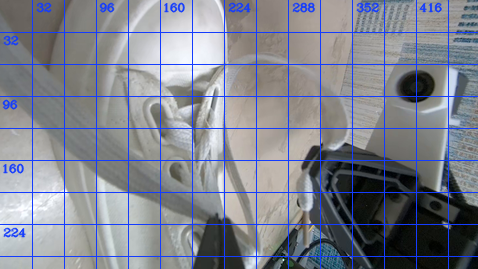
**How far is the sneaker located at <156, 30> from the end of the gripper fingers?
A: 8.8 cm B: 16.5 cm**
A

